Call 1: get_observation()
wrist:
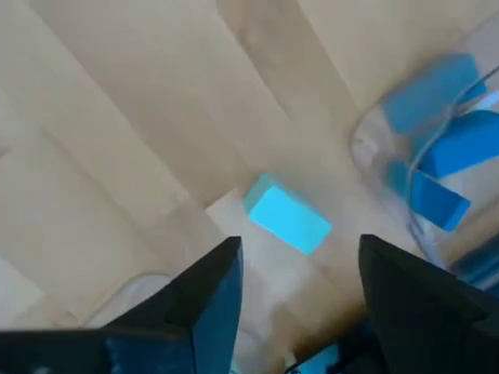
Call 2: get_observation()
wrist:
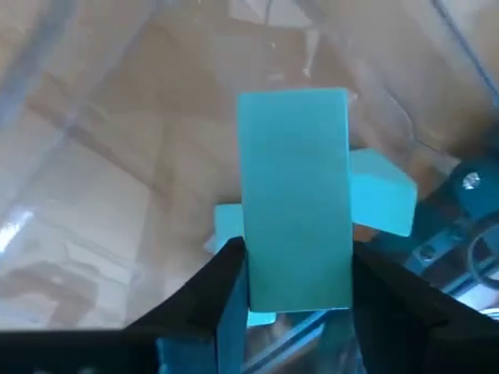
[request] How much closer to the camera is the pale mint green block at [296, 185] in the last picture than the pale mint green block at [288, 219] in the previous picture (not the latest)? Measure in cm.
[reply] 16.2
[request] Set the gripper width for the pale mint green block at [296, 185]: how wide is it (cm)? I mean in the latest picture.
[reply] 2.8
